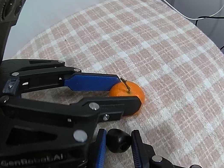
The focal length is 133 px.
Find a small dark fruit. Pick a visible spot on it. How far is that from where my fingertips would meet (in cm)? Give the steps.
Where the fingertips would meet: at (118, 136), depth ≈ 12.9 cm
Small dark fruit: at (118, 140), depth ≈ 11.4 cm
Ahead = object depth - fingertip depth = 11.4 - 12.9 = -1.5 cm
Right of the fingertips ≈ 0.0 cm
Down from the fingertips ≈ -0.1 cm
Straight-line distance = sqrt(ahead^2 + right^2 + down^2) = sqrt((-1.5)^2 + 0.0^2 + (-0.1)^2) = 1.5 cm
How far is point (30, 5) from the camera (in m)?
0.156
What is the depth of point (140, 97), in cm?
13.1
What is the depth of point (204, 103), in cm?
14.4
